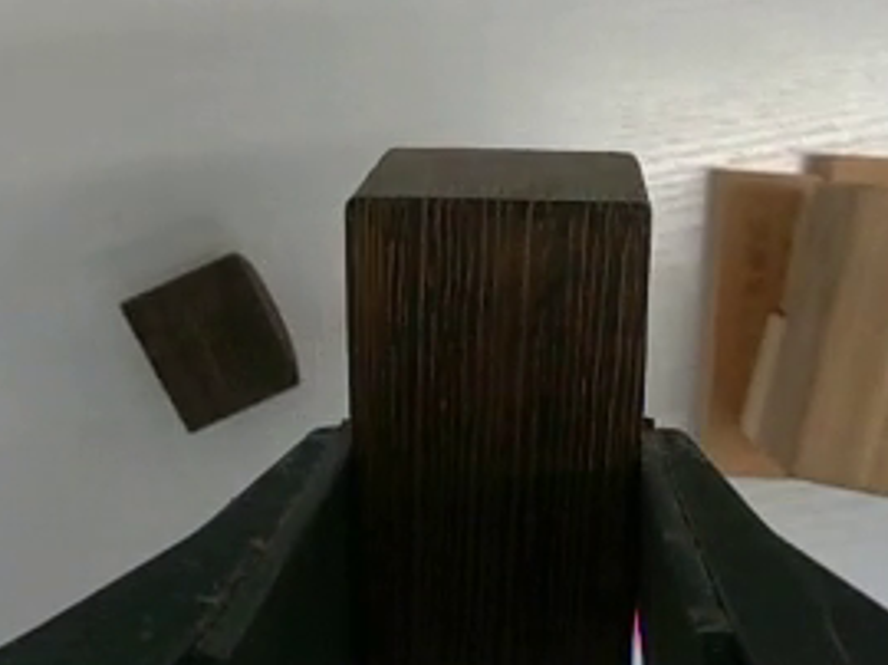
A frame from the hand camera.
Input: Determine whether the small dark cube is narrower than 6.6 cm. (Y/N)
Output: Y
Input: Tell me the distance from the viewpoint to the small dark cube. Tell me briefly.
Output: Looks like 30.0 cm.
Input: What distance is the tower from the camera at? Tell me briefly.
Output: 25.5 cm from the camera.
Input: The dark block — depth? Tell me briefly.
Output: Roughly 13.1 cm.
